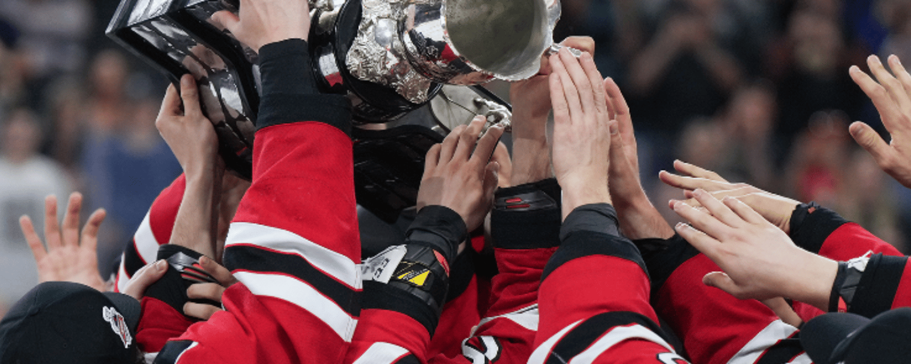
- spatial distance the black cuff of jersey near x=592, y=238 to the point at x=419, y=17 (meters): 0.38
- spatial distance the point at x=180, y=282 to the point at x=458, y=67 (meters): 0.57
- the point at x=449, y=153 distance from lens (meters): 1.89
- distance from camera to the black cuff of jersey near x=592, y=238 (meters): 1.64
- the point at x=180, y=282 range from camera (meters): 1.88
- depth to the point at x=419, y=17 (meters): 1.66
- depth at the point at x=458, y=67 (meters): 1.69
